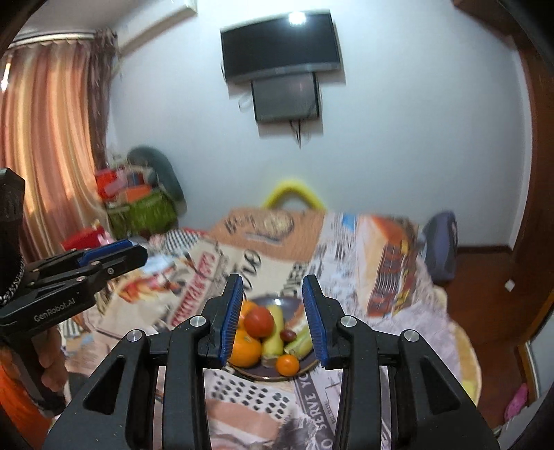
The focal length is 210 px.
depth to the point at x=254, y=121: 1.27 m
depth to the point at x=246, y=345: 0.29 m
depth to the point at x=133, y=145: 1.56 m
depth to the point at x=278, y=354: 0.29 m
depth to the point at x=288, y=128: 1.24 m
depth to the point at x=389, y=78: 0.91 m
